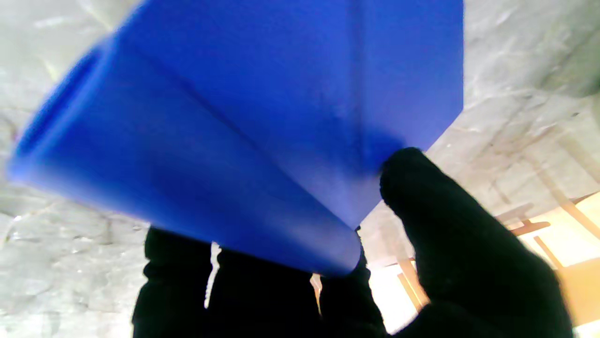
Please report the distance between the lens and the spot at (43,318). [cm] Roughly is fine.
23 centimetres from the camera.
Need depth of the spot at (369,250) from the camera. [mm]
286 millimetres, roughly.
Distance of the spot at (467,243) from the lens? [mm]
Close to 56 millimetres.
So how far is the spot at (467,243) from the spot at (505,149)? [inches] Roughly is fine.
That's roughly 6 inches.
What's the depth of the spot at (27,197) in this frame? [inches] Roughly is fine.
About 4 inches from the camera.
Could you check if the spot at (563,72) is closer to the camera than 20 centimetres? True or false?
true
